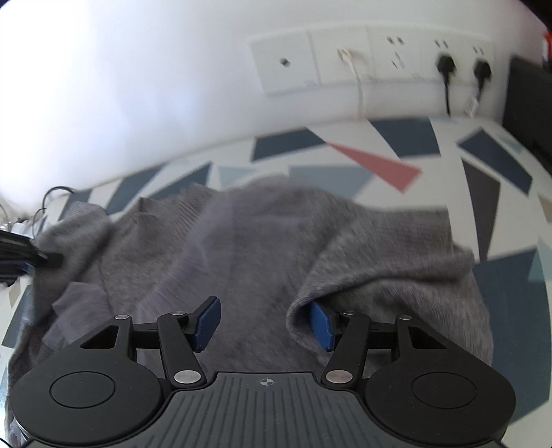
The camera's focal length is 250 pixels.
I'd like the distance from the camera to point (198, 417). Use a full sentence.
Point (198, 417) has a depth from the camera of 4.4 cm.
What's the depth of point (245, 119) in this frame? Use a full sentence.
The distance between the lens and point (245, 119) is 37.0 cm.
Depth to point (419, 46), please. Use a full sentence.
Relative to the camera, point (419, 46) sits at a depth of 24.7 cm.
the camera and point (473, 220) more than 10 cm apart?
Yes.
